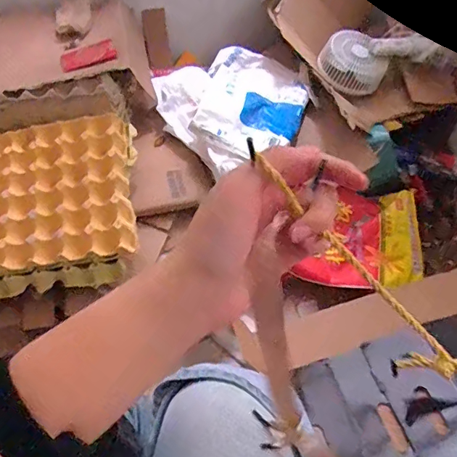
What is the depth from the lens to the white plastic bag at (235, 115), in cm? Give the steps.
Edge pixels: (174, 136), (296, 74)
Actual size across the line of sight ~ 31.3 cm
Apparent size = sqrt((296 - 174)**2 + (136 - 74)**2) = 137 px
Focal length ~ 450 px
Distance = focal length * actual size / apparent size = 450 * 31.3 / 137 = 102.8 cm
